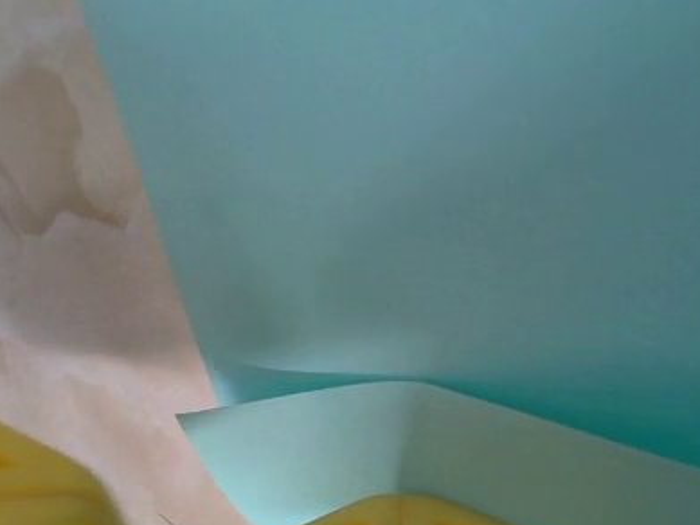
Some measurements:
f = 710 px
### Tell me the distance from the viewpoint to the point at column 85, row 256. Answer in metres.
Close to 0.120 metres.

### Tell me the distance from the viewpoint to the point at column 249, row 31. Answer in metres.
Close to 0.082 metres.

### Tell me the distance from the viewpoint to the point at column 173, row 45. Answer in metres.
Close to 0.090 metres.

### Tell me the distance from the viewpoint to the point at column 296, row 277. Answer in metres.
Close to 0.090 metres.

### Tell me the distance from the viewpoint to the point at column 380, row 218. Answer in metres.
Close to 0.078 metres.

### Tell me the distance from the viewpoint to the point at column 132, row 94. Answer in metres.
Close to 0.098 metres.

